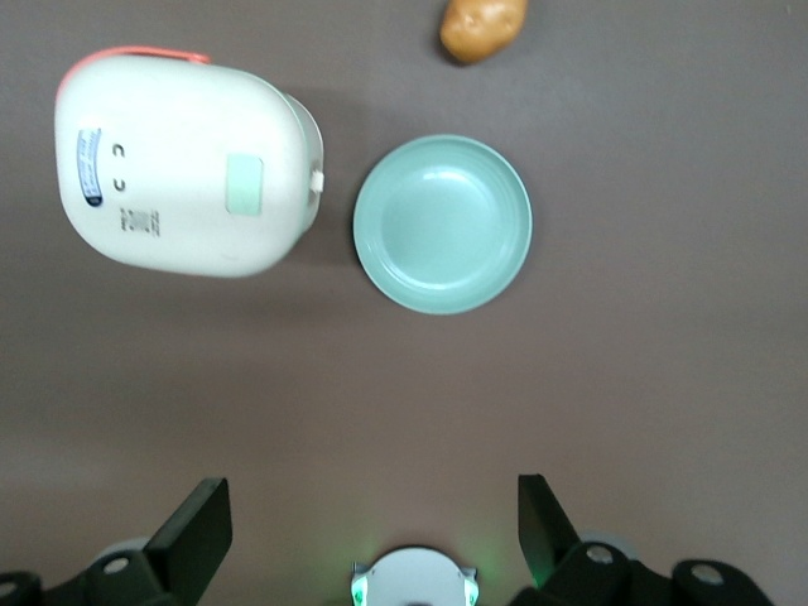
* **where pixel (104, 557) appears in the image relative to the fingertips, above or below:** Below.
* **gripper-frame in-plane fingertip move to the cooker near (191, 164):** Left 0.15 metres and up 0.13 metres.
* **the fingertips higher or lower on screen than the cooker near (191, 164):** Lower.
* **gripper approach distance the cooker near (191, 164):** 0.22 metres.
